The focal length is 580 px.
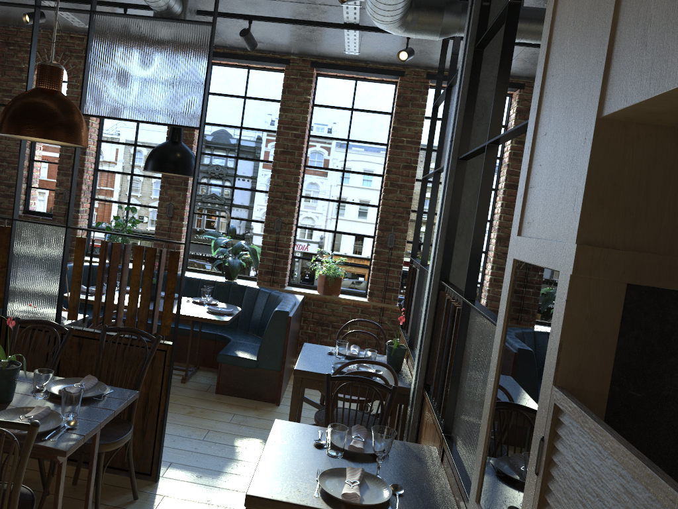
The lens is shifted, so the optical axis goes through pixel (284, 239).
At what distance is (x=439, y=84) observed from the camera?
4.76 m

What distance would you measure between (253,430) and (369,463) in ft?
7.20

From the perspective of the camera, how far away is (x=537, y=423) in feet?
4.54

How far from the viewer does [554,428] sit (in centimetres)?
130

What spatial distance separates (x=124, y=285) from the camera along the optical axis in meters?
3.44

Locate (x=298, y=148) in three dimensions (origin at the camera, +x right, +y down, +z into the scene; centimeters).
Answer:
(16, -97, 626)

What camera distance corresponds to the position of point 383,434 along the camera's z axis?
7.43 feet

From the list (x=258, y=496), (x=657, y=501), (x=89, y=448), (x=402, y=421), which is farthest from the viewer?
(x=402, y=421)

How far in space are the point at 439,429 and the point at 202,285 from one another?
4.02 metres

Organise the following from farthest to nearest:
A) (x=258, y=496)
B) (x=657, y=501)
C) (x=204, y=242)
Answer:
(x=204, y=242) → (x=258, y=496) → (x=657, y=501)

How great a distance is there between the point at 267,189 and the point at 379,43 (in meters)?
2.03

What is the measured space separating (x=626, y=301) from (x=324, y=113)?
17.8ft

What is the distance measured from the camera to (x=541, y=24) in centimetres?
356

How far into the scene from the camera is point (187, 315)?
5.09m

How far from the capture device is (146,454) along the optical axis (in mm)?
3449

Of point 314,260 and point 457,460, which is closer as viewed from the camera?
point 457,460

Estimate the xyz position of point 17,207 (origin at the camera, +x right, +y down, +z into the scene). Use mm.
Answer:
(-1598, -190, 3503)

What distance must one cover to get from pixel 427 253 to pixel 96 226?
3994mm

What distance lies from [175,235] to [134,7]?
2.51m

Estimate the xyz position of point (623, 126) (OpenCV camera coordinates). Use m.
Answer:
(0.75, -0.25, 1.29)

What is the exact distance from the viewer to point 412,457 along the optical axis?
8.16 feet

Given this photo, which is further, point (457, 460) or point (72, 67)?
point (72, 67)
